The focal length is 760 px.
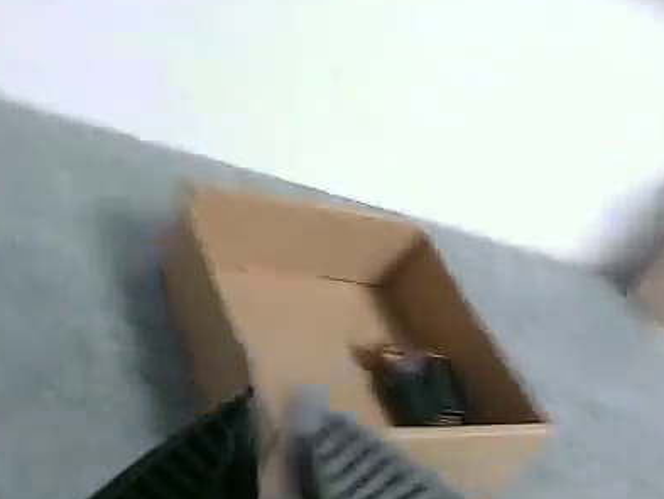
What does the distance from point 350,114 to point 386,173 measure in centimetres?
6.1

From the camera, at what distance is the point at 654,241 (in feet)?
2.27

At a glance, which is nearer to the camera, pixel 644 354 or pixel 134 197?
pixel 134 197

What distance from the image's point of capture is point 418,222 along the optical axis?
57.4 cm

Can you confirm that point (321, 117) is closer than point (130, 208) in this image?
No

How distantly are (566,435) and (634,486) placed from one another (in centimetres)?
4.7

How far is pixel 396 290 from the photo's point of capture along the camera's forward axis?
456mm

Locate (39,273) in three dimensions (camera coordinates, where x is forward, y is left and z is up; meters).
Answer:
(0.333, 0.129, -0.010)

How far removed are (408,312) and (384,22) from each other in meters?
0.18

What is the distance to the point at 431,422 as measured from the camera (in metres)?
0.37

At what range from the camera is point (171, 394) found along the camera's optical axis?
321mm

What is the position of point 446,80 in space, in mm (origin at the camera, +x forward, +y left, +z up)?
(523, -76, 112)

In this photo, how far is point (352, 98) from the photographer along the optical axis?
20.18 inches

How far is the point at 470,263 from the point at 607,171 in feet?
0.50

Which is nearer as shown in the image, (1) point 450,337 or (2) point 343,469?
(2) point 343,469

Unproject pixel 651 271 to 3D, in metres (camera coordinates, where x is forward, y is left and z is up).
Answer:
(0.672, -0.275, -0.020)

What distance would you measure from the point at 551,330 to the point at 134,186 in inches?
11.95

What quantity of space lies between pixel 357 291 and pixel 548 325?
16.7cm

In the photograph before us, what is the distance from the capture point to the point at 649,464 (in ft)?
1.54

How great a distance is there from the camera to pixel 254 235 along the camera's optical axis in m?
0.42

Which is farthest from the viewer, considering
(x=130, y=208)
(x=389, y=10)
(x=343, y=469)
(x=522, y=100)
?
(x=522, y=100)

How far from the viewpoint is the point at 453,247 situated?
0.56 meters

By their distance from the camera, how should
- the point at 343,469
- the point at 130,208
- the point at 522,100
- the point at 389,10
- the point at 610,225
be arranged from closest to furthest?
the point at 343,469, the point at 130,208, the point at 389,10, the point at 522,100, the point at 610,225
